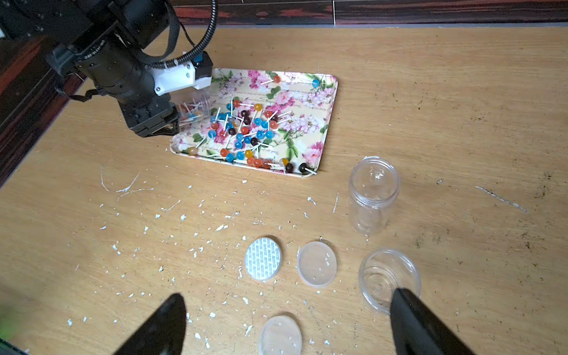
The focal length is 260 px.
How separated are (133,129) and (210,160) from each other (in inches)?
5.40

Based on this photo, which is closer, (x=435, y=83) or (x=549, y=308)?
(x=549, y=308)

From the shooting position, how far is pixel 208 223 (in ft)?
1.403

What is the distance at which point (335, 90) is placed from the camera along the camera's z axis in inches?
18.49

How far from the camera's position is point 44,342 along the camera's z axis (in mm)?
403

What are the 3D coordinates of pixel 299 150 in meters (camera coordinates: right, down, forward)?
(0.027, -0.046, 0.445)

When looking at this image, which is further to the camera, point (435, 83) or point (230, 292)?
point (435, 83)

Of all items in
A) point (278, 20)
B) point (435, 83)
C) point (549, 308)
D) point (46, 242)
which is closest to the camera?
point (549, 308)

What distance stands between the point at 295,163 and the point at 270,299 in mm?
195

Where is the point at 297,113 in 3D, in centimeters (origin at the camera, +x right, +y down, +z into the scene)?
(2.5, -11.5, 47.9)

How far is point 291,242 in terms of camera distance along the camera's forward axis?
387mm

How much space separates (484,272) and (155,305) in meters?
0.446

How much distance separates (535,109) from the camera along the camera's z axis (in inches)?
15.34

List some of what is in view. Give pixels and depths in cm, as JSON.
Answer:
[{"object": "open jar", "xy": [384, 269], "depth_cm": 34.8}, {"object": "white disc", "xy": [264, 258], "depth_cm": 38.1}]

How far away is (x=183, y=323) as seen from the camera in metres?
0.100

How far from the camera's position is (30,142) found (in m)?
0.652

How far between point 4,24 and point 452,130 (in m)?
0.555

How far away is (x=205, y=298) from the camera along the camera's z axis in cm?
38.2
